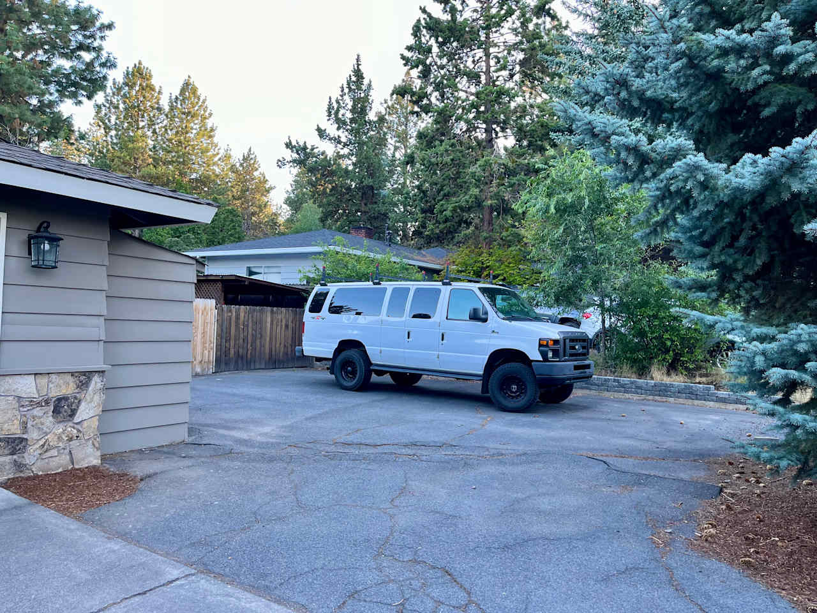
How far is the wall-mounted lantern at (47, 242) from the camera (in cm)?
518.8
